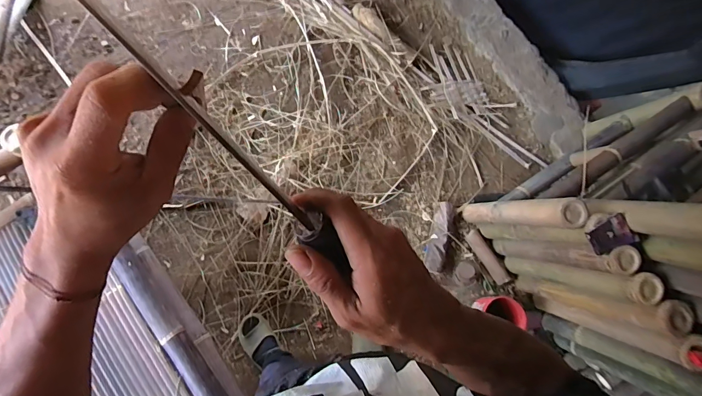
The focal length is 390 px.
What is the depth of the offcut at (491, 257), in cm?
148.5
